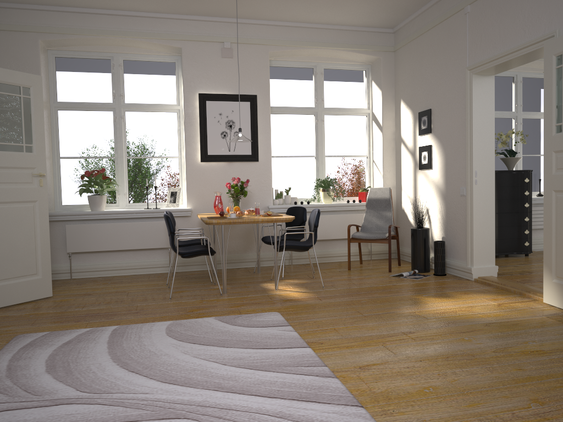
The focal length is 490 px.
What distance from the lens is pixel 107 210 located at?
19.4 feet

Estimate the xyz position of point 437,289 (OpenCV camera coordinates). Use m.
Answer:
(1.35, 0.77, 4.81)

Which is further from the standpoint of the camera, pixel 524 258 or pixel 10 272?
pixel 524 258

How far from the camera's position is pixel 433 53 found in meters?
5.83

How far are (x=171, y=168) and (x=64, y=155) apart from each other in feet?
4.33

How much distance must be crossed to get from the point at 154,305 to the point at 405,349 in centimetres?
237

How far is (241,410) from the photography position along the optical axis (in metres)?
2.25

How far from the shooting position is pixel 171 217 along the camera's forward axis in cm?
561

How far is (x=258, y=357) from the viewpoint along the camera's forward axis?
2.95 metres

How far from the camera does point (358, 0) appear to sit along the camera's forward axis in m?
5.68

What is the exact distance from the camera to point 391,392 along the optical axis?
2437 mm

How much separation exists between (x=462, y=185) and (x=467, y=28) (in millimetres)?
1662

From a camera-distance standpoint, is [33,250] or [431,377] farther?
[33,250]

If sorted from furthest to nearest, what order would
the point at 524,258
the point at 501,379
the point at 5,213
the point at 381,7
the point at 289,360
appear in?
the point at 524,258, the point at 381,7, the point at 5,213, the point at 289,360, the point at 501,379

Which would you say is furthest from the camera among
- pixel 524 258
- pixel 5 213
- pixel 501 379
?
pixel 524 258

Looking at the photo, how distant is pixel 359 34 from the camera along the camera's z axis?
21.9 feet

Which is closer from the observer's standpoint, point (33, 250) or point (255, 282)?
point (33, 250)

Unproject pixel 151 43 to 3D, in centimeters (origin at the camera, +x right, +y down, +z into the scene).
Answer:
(-186, -208, 604)

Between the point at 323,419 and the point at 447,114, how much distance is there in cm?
430

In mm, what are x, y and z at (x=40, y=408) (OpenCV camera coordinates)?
(-1235, 936, 2314)

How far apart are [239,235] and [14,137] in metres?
2.82

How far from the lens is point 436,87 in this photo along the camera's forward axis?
579 centimetres

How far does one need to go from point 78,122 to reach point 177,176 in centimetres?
139
